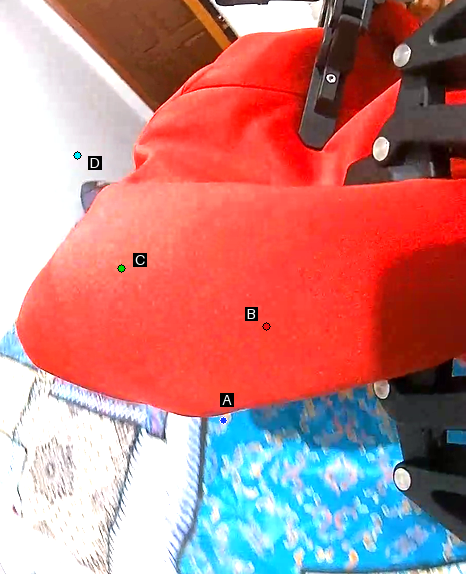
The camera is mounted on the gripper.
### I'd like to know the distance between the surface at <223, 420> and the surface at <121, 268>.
9.7 in

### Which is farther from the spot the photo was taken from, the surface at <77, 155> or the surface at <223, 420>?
the surface at <77, 155>

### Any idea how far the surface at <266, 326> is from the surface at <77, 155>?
75.0 in

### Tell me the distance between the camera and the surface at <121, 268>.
3.0 in

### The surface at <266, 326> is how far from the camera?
2.7 in

